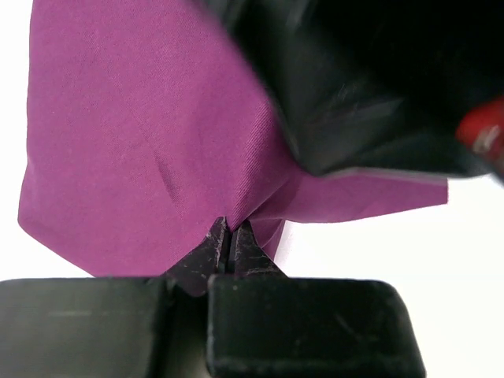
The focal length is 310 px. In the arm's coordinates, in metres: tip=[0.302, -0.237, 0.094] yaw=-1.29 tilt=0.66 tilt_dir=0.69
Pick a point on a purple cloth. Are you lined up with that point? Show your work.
Purple cloth: at (135, 142)
Going straight down, the gripper lands at: (245, 214)
Gap right in the picture ≈ -0.066 m
Gap up in the picture ≈ 0.036 m
Picture right, in the arm's axes = (cos(yaw), sin(yaw)) = (cos(-1.29), sin(-1.29)) = (0.277, -0.961)
Picture up, in the arm's axes = (-sin(yaw), cos(yaw)) = (0.961, 0.277)
Move = gap right × picture right + gap up × picture up = -0.066 × (0.277, -0.961) + 0.036 × (0.961, 0.277) = (0.016, 0.073) m
New position = tip + move = (0.302, -0.237) + (0.016, 0.073) = (0.318, -0.164) m
Length of the move = √(0.016² + 0.073²) = 0.075 m
Lined up (within 0.02 m)? 0.075 ≥ 0.02, so no
